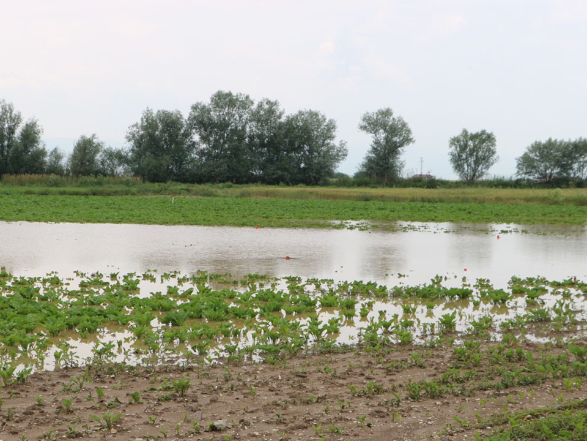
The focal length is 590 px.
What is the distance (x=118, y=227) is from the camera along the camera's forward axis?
26265 millimetres

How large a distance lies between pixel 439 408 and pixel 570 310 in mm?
6249

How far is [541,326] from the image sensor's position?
1014 centimetres

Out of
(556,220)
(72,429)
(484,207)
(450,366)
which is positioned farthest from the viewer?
(484,207)

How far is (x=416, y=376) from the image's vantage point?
7.21 metres

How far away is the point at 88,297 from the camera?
1077cm

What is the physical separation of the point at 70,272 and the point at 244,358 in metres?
7.85

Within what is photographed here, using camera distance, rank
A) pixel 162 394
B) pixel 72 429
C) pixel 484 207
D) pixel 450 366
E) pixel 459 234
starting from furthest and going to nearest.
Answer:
pixel 484 207, pixel 459 234, pixel 450 366, pixel 162 394, pixel 72 429

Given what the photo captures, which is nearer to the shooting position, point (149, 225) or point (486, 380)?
point (486, 380)

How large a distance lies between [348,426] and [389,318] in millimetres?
5164

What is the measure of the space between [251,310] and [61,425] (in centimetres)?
505

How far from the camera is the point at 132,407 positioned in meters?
6.02

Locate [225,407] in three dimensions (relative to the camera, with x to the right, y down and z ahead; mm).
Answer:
(-696, 1922, 6072)

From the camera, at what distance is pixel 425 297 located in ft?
40.8

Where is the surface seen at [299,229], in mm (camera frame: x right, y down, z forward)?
(259, 413, 27477)

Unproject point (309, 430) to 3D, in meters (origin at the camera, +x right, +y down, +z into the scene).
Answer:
(0.14, 1.95, 5.53)

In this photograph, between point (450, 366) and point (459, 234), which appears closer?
point (450, 366)

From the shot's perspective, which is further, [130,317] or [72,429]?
[130,317]

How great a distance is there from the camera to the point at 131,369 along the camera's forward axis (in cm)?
721

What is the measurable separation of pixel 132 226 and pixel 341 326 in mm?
18734

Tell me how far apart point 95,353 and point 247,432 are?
3.14 meters

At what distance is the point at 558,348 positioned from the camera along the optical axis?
8.67 m

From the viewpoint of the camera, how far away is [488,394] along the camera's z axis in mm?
6607
